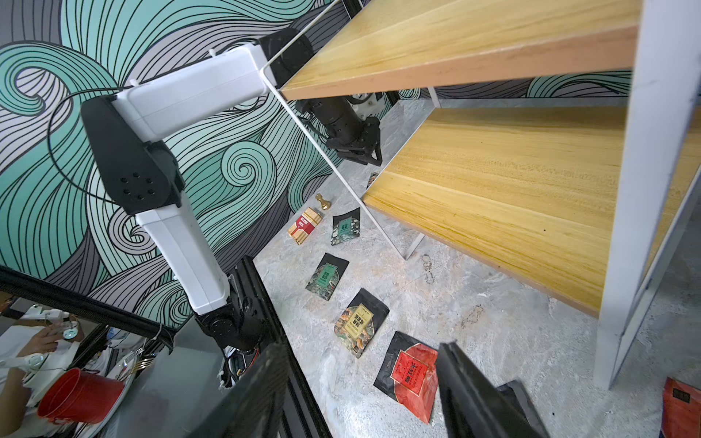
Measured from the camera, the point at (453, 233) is 0.24 m away.
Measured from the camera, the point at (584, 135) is 0.22 m away.
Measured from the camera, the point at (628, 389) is 0.24 m away.
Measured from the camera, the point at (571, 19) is 0.08 m away.
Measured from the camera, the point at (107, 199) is 0.56 m away.
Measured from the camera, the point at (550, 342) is 0.29 m away.
